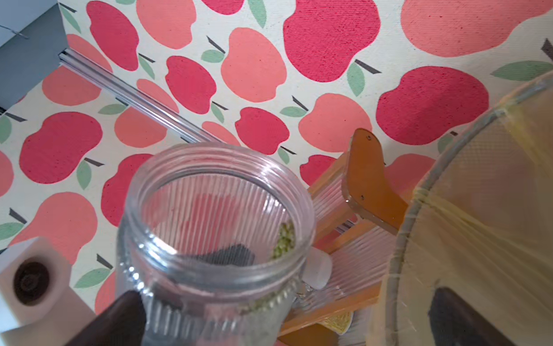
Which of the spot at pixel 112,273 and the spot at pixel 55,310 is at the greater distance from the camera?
The spot at pixel 112,273.
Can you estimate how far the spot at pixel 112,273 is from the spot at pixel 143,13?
54.6 cm.
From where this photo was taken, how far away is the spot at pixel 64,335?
17.0 cm.
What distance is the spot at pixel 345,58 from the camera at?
47.8 cm.
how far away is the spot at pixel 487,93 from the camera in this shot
42.0 cm.
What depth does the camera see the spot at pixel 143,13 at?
60.0 cm.
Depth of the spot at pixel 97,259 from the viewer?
72.1 cm.
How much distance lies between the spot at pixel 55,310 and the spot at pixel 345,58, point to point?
45.7 cm.
